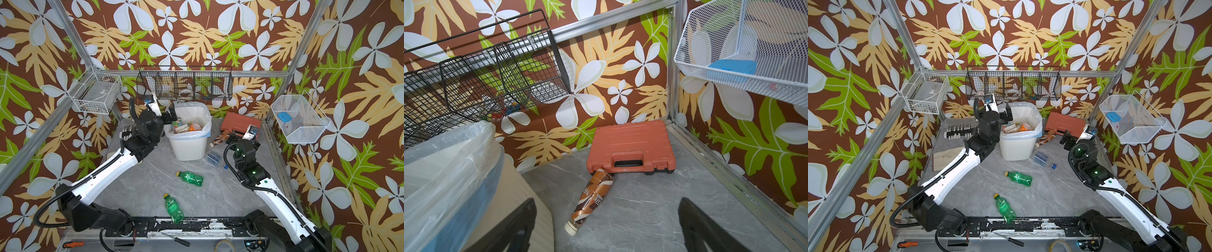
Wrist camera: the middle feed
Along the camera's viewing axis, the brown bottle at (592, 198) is 0.368 m out.
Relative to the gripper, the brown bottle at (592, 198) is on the left.
